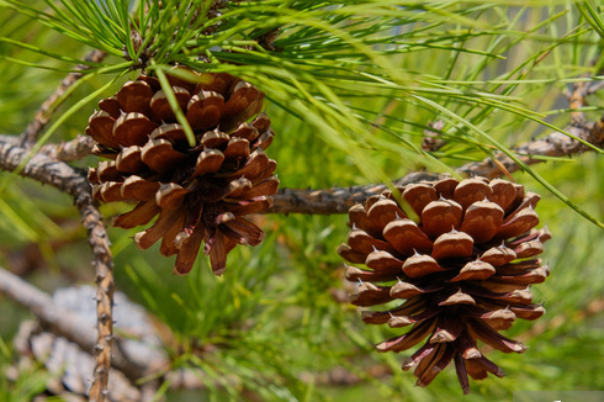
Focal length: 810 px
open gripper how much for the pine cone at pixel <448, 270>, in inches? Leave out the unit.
2.5

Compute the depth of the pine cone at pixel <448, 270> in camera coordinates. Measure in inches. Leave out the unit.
10.1

